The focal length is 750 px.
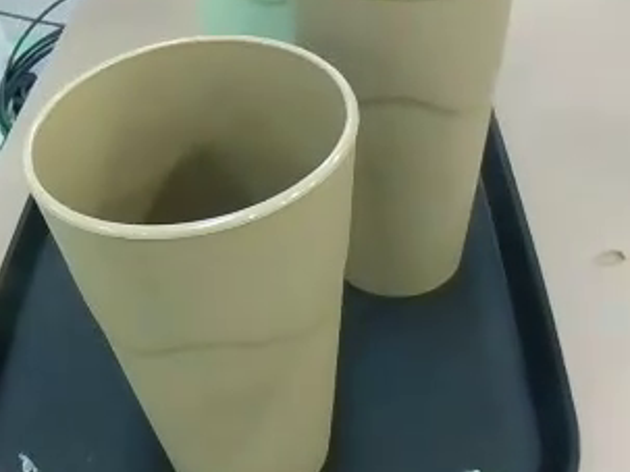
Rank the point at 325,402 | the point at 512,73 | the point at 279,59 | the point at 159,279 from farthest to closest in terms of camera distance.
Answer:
the point at 512,73, the point at 325,402, the point at 279,59, the point at 159,279

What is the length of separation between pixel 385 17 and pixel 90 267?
0.13 meters

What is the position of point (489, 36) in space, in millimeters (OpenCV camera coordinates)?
(62, -70, 254)

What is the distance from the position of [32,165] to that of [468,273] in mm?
231

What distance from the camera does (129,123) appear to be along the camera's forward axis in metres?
0.22

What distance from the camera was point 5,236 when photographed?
1.283 feet

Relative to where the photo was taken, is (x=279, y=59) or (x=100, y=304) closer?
(x=100, y=304)

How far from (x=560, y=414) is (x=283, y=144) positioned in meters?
0.16

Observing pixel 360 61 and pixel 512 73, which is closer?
pixel 360 61

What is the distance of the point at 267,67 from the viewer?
8.51 inches

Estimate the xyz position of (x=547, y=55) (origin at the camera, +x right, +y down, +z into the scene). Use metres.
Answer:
(0.165, -0.128, 0.507)

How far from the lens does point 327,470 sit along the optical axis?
284 mm

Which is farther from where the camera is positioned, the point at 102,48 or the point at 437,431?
the point at 102,48

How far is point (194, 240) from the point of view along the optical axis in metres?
0.16

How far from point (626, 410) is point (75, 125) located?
247 mm

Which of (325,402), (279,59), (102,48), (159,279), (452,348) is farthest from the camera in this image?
(102,48)

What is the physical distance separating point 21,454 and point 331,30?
0.693 ft

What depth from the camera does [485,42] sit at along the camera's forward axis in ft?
0.84

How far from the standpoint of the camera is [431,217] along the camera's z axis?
1.024 feet

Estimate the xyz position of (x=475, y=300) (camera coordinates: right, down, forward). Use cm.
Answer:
(7.4, 2.9, 34.2)

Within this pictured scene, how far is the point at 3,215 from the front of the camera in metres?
0.41

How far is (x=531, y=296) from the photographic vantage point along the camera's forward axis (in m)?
0.33

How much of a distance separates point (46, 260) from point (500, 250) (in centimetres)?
23.1
